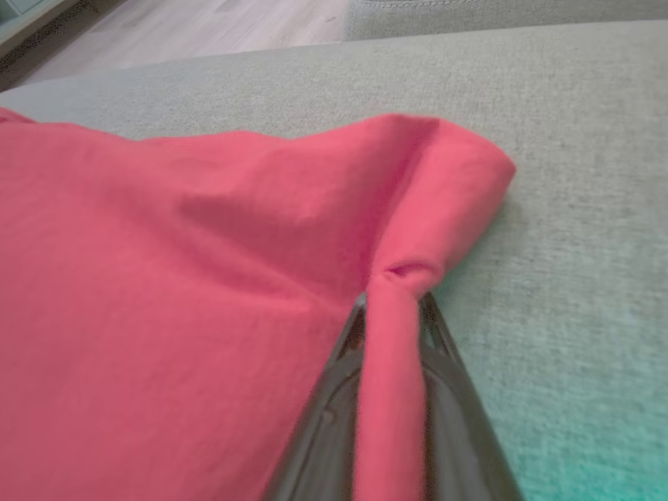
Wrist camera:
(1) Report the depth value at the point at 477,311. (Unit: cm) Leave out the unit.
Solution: 9.4
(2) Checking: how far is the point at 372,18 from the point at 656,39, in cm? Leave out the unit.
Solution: 27.7
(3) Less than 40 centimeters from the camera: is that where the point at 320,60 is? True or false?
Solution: True
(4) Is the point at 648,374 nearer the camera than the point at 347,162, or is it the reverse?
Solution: point at 648,374
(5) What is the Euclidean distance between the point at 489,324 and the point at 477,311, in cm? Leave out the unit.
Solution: 0.5
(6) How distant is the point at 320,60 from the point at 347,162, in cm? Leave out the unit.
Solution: 15.1
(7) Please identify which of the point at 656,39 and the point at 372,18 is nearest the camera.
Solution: point at 656,39
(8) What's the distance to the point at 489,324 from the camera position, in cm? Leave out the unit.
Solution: 9.1
